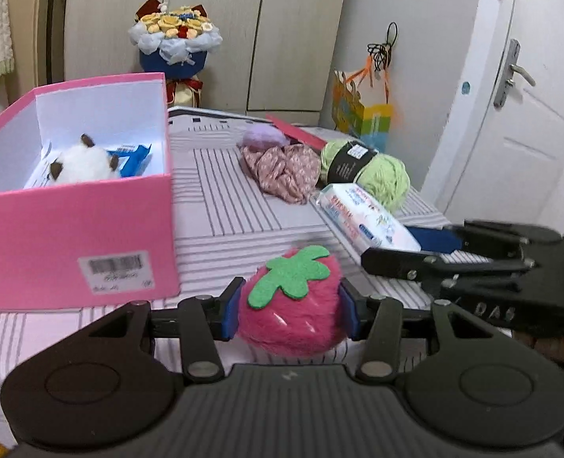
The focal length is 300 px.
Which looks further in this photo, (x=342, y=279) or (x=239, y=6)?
(x=239, y=6)

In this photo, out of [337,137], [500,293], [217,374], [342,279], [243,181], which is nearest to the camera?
[217,374]

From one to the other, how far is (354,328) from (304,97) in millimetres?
1201

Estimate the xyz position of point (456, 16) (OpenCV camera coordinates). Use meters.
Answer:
(0.455, -0.547, 0.515)

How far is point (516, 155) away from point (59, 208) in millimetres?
1171

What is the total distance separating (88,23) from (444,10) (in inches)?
42.96

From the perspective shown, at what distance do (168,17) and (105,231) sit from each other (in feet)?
2.431

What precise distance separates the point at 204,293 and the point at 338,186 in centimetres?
13.4

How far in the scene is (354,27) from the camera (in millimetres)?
943

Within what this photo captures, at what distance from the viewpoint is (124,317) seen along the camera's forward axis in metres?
0.086

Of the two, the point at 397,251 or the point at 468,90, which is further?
the point at 468,90

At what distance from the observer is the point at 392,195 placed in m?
0.323

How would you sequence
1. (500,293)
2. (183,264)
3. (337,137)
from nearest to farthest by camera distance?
(500,293) < (183,264) < (337,137)

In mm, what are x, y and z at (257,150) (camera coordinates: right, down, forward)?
(-32, -101, 374)

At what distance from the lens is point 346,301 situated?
0.125 meters

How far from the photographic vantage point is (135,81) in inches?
12.91

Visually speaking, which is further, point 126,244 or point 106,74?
point 106,74

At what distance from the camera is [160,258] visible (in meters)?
0.182

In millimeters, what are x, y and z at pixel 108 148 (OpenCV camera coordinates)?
(-254, -114, 366)

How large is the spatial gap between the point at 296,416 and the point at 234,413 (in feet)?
0.037

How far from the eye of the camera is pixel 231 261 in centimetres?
26.2

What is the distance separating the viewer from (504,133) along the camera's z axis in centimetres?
70.0

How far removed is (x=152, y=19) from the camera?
58.2 centimetres
